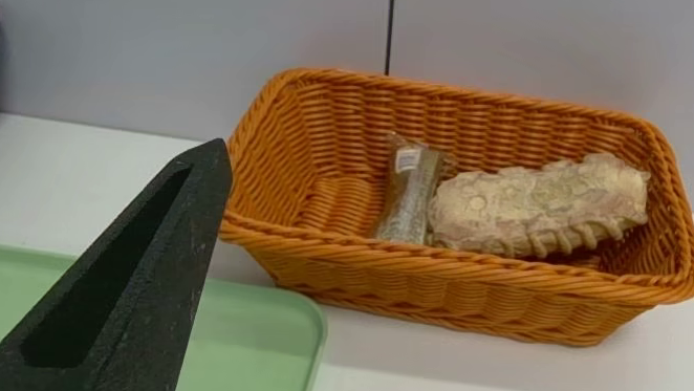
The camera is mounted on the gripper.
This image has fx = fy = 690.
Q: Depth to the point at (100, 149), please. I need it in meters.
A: 0.599 m
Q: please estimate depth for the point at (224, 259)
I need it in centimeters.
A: 49.7 cm
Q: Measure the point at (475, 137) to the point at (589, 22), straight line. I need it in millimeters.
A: 119 mm
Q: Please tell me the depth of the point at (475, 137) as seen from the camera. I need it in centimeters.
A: 51.8 cm
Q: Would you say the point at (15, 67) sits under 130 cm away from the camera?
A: yes
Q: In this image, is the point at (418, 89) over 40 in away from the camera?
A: no
